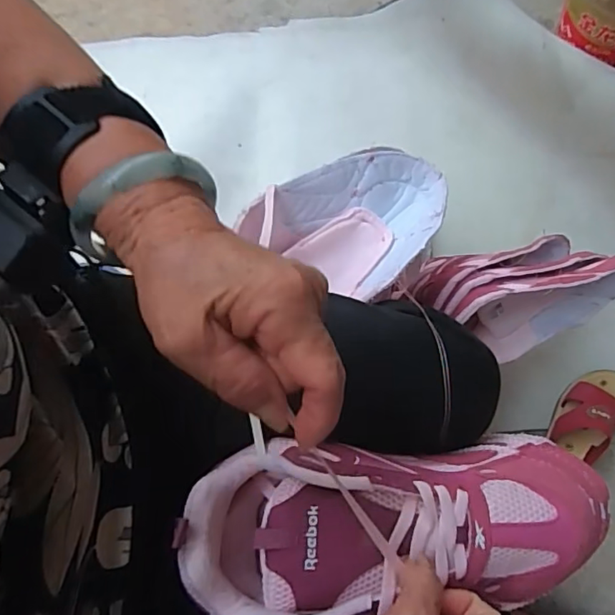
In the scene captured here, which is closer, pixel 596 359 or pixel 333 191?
pixel 333 191

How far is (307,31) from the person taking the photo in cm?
101.0

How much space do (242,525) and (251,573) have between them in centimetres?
3.0

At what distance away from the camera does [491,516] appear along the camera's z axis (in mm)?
315

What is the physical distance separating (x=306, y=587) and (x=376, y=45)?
0.907 m

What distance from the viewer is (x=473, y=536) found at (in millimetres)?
312

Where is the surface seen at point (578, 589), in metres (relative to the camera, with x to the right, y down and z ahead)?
(0.370, 0.381, 0.675)

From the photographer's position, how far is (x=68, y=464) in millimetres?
296

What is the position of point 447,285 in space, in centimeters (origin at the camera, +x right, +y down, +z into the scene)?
(17.0, -2.6, 60.8)

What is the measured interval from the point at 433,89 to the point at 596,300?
1.525ft

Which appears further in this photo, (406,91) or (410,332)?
(406,91)

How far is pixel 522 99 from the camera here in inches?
31.28

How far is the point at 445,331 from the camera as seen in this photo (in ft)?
1.282

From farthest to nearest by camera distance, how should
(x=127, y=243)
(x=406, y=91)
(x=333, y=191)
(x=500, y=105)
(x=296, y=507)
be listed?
1. (x=406, y=91)
2. (x=500, y=105)
3. (x=333, y=191)
4. (x=296, y=507)
5. (x=127, y=243)

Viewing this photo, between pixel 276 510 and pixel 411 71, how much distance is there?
81.6 centimetres

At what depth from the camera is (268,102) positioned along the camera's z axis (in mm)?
987

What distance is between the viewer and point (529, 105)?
79.2 centimetres

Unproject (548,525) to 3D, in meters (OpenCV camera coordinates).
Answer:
(0.150, 0.134, 0.310)

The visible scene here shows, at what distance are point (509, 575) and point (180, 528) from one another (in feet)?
0.659

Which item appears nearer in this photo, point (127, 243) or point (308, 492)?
point (127, 243)

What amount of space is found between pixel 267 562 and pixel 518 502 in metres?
0.155

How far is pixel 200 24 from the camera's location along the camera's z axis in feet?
3.554

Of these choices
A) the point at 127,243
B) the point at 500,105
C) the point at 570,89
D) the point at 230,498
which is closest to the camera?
the point at 127,243
